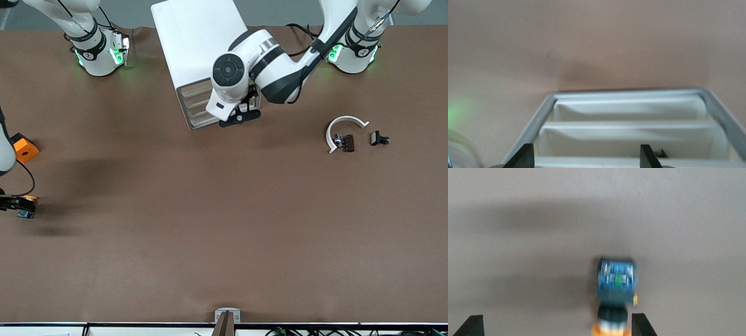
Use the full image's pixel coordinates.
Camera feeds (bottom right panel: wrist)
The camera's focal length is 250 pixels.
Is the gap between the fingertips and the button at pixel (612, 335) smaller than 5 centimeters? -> No
